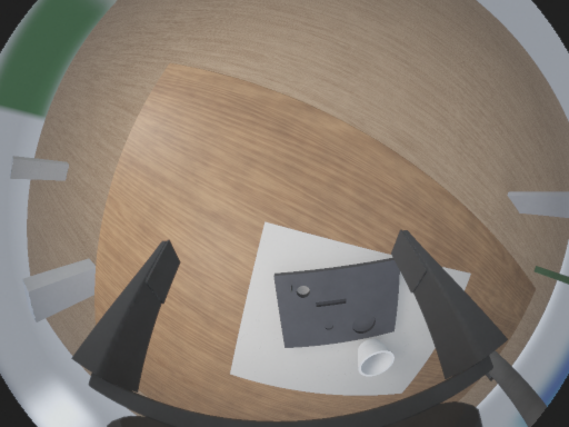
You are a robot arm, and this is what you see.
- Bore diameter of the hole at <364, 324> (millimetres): 44
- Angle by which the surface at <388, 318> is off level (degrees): 0
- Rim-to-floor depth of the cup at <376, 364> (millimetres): 49
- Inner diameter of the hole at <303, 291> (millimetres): 22
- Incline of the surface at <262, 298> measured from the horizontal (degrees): 0
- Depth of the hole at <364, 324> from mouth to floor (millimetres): 7
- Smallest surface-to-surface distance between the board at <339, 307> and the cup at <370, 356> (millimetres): 12
